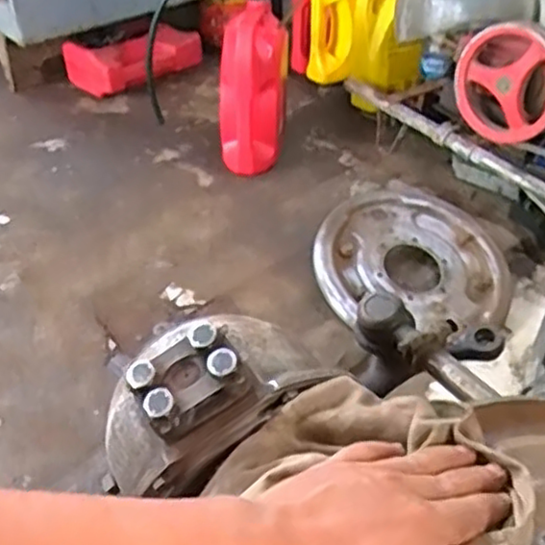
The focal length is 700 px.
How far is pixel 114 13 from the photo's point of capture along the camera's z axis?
4.525ft

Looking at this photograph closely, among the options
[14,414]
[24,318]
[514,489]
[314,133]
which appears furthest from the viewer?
[314,133]

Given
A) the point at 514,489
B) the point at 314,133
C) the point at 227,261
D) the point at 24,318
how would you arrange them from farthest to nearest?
the point at 314,133 → the point at 227,261 → the point at 24,318 → the point at 514,489

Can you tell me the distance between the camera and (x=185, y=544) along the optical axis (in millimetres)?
295

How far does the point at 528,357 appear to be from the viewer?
98.9 cm

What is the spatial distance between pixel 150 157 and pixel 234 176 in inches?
6.91

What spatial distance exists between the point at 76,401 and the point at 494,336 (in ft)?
1.81

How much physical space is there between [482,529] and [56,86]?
141.2 cm

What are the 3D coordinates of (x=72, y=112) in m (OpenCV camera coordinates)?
(-0.418, -0.334, 1.459)

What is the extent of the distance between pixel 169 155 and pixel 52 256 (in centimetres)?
33.6

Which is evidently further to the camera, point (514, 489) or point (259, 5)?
point (259, 5)

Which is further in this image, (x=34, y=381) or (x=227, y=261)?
(x=227, y=261)

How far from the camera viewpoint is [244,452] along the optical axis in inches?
16.84

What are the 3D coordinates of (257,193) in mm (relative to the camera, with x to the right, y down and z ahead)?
(-28, -141, 1259)

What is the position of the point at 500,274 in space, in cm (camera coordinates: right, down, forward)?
(33.7, 0.3, 104.8)

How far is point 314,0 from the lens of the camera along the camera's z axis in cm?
138.8

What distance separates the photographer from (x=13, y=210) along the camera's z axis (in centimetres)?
123.6

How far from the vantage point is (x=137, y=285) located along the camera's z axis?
3.499 ft

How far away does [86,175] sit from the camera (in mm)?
1310

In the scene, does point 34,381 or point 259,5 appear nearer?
point 34,381

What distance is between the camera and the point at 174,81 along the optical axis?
4.971 ft

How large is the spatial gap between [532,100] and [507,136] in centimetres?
7.5

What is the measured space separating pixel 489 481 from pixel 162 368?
0.20 metres
